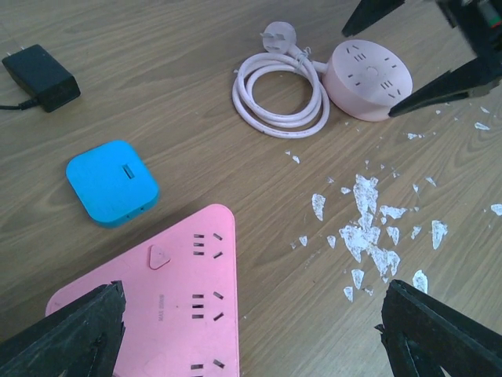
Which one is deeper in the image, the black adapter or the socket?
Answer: black adapter
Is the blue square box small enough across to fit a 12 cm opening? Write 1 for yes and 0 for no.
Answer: 1
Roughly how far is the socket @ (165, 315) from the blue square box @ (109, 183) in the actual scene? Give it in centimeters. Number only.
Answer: 11.5
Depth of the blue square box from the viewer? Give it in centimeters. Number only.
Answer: 24.4
